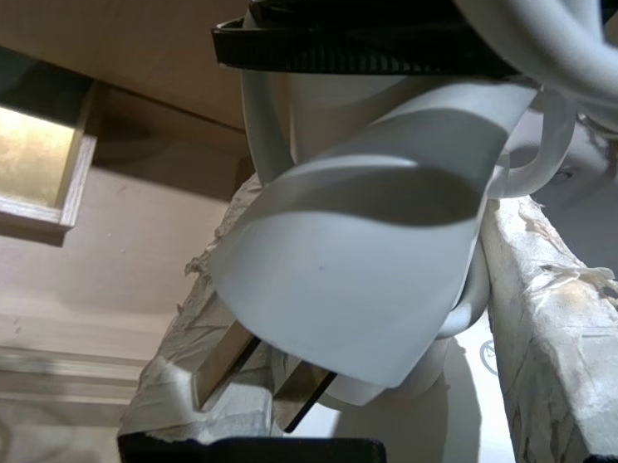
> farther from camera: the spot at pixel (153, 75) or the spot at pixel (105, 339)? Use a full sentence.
Of the spot at pixel (153, 75) and the spot at pixel (105, 339), the one farther from the camera is the spot at pixel (105, 339).
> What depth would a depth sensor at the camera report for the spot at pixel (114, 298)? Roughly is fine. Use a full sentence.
In this image, the depth of the spot at pixel (114, 298) is roughly 32 inches.
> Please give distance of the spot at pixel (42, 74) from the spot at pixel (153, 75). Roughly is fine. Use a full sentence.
The distance from the spot at pixel (42, 74) to the spot at pixel (153, 75) is 12 inches.
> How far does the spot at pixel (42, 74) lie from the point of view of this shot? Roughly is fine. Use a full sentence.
From the viewpoint of this photo, the spot at pixel (42, 74) is 32 inches away.
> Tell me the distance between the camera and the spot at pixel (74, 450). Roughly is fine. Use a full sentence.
The spot at pixel (74, 450) has a depth from the camera of 39 inches.
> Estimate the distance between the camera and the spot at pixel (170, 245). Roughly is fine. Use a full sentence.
Relative to the camera, the spot at pixel (170, 245) sits at a depth of 34 inches.
